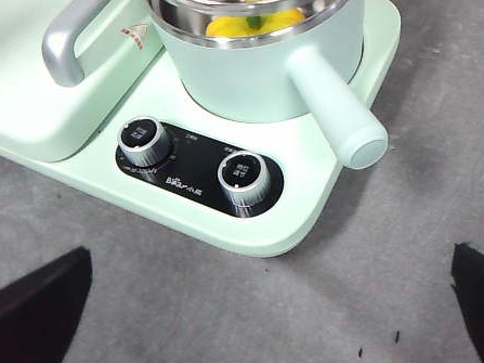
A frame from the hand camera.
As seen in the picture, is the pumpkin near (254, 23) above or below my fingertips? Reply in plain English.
The pumpkin near (254, 23) appears above the fingertips in the picture.
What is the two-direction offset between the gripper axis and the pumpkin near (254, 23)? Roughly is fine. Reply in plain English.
In the gripper's frame, pointing the fingers straight at the pumpkin near (254, 23) calls for a shift of 0.01 metres to the left and 0.03 metres up.
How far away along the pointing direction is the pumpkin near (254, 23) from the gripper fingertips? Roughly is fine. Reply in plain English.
The along-axis distance from the fingertips to the pumpkin near (254, 23) works out to 0.20 metres.
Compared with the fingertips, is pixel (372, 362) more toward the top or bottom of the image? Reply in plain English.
Pixel (372, 362) is closer to the bottom edge than the fingertips.
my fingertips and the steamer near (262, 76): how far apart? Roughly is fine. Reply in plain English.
The gap between the jaw tips and the steamer near (262, 76) is about 0.21 metres.
